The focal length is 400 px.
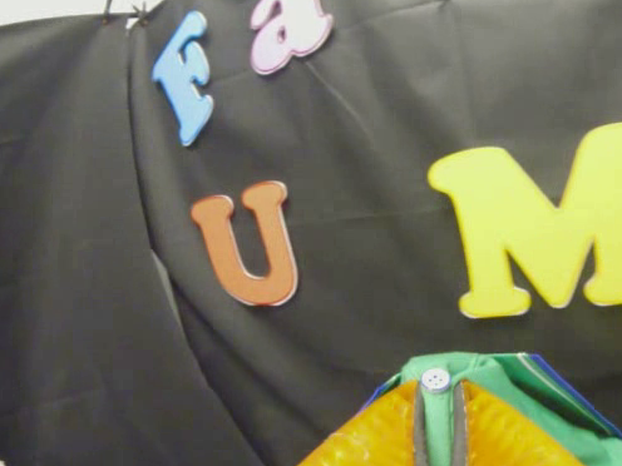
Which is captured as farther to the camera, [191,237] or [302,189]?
[191,237]

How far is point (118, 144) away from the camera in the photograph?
104.0 cm

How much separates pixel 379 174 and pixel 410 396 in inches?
22.47

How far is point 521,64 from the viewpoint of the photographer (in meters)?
0.479

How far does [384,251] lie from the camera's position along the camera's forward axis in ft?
2.271

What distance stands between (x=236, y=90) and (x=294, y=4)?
0.248m

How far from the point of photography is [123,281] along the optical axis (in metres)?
0.951

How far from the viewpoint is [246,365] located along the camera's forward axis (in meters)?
0.992

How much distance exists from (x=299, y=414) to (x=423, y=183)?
741mm

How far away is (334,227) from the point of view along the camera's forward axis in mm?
746

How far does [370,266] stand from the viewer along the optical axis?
71.8 cm

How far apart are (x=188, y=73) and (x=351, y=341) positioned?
825mm

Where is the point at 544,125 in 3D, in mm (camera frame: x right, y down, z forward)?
(320, -178, 481)

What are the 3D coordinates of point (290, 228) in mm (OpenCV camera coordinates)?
(-42, -10, 810)

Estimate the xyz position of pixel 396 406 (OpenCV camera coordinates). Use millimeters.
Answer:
(24, 66, 121)

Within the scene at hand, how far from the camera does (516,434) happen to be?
9.1cm

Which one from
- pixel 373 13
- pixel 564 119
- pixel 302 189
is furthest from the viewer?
pixel 302 189

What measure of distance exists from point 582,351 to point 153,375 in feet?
3.131

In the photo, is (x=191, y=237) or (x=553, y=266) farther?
(x=191, y=237)

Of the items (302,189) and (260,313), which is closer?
(302,189)

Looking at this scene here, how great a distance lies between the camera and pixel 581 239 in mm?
487

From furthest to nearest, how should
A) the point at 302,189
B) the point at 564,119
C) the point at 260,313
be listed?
the point at 260,313 → the point at 302,189 → the point at 564,119

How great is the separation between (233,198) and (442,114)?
509mm
